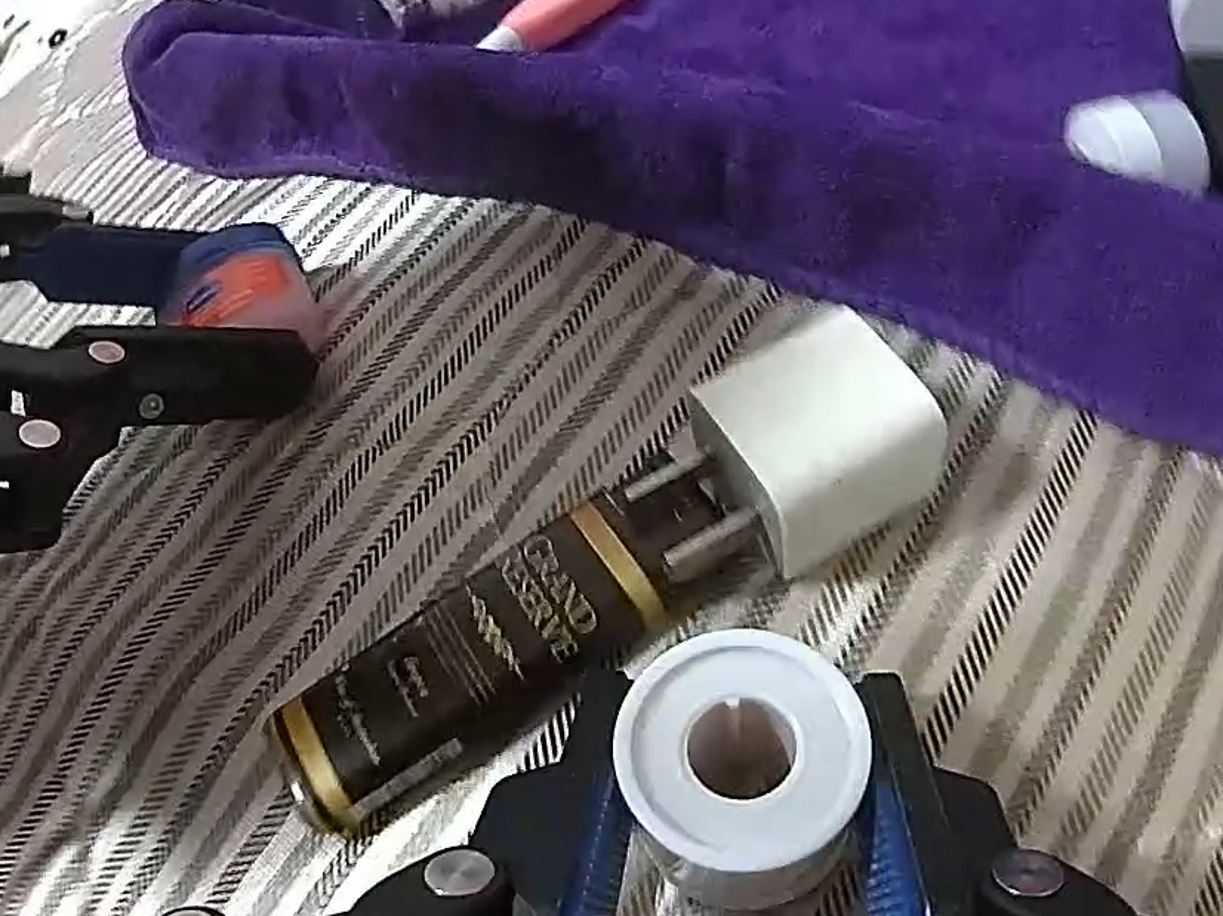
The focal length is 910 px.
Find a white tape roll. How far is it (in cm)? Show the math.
Position in the image: (738, 746)
Edges: (637, 821), (862, 709)
Span in pixels = √((862 − 637)² + (821 − 709)²) = 251 px
Actual span ≈ 2.8 cm
Distance = focal length × actual span ÷ span in pixels = 910 × 2.8 ÷ 251 = 10.2 cm
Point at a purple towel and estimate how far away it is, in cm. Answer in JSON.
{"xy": [837, 105], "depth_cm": 14.4}
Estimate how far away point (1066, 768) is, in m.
0.119
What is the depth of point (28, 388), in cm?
11.2
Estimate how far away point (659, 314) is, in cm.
17.3
